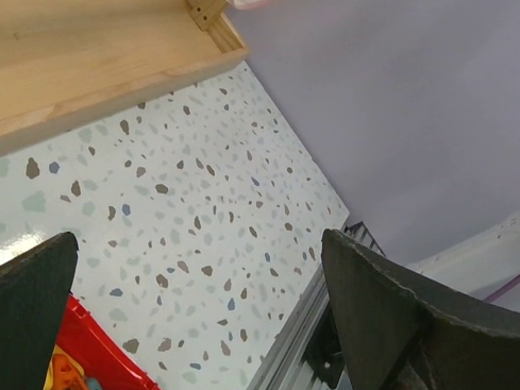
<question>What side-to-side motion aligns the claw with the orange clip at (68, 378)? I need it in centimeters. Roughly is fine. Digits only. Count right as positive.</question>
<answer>-12</answer>
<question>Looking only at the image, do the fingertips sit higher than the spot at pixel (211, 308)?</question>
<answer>yes</answer>
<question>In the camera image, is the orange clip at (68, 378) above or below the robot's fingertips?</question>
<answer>below</answer>
